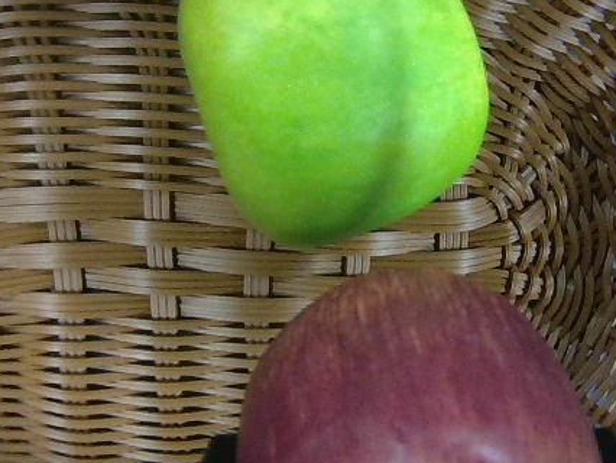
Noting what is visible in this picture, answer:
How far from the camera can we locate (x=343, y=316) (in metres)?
0.150

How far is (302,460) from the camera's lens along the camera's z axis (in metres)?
0.128

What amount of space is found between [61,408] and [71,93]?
0.347 ft

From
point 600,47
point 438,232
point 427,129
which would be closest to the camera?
point 427,129

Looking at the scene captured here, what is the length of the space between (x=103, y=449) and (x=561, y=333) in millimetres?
170

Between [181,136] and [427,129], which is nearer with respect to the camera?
[427,129]

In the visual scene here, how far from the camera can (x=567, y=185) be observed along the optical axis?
0.236 m

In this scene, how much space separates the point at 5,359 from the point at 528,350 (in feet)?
0.579

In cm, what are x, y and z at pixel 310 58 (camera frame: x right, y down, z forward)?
(0.1, -3.9, 15.3)

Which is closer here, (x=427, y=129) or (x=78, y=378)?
(x=427, y=129)

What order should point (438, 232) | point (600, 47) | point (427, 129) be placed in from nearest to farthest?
point (427, 129), point (600, 47), point (438, 232)

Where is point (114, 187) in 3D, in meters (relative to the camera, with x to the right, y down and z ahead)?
(-0.063, -0.015, 0.226)

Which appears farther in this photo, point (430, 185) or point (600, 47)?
point (600, 47)

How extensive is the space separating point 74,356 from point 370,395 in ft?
0.459

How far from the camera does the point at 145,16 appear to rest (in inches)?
8.55

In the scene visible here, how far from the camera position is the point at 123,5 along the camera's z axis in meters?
0.215

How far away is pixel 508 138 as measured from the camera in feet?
0.756

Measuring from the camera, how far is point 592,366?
0.244 metres

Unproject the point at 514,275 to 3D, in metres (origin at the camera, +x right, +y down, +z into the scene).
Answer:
(0.075, 0.016, 0.240)

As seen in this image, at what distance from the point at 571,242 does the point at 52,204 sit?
180mm

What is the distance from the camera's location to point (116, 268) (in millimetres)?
231

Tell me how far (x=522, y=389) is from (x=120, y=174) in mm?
149

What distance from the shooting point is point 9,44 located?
0.217 meters
